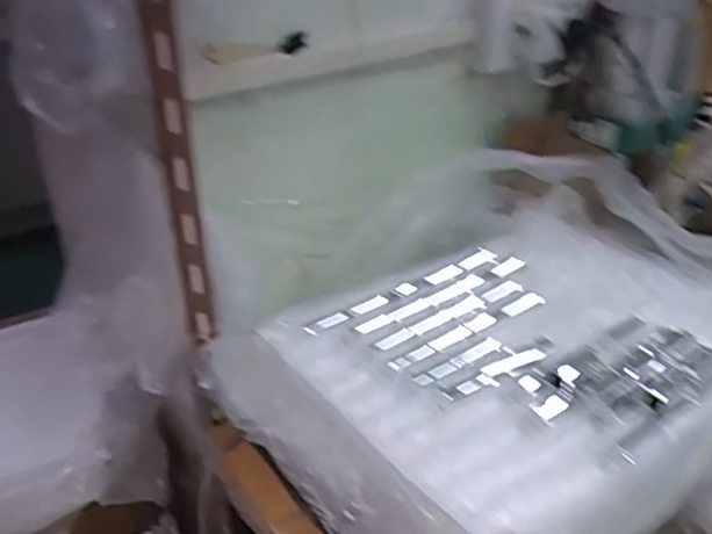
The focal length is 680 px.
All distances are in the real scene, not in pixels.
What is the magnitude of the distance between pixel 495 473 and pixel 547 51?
503mm

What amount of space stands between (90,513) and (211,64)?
1.683 feet

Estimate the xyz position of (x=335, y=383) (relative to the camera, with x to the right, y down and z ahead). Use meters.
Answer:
(-0.018, 0.100, 0.583)

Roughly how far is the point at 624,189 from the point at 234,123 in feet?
1.533

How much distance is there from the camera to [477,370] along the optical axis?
0.595 m

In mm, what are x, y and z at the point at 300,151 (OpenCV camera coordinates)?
(-59, -123, 726)

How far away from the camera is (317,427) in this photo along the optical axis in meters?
0.544

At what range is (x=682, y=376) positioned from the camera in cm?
59.0

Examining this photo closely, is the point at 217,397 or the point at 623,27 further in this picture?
the point at 623,27

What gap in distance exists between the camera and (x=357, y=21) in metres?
0.699

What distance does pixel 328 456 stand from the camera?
0.523 meters

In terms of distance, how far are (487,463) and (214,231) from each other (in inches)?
11.99

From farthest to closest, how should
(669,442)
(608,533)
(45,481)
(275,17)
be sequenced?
1. (45,481)
2. (275,17)
3. (669,442)
4. (608,533)

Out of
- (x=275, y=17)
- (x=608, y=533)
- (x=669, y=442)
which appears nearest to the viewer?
(x=608, y=533)

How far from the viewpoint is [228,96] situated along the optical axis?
0.603 m

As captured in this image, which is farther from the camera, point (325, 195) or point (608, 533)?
point (325, 195)

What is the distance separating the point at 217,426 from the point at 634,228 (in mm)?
525

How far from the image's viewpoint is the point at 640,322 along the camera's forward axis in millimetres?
670

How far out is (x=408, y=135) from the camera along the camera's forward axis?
82.2 centimetres

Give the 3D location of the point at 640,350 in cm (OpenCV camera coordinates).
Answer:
(26.1, 7.6, 62.6)

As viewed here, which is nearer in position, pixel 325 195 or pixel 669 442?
pixel 669 442

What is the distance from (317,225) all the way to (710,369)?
40.6 cm

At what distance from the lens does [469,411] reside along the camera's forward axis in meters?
0.559
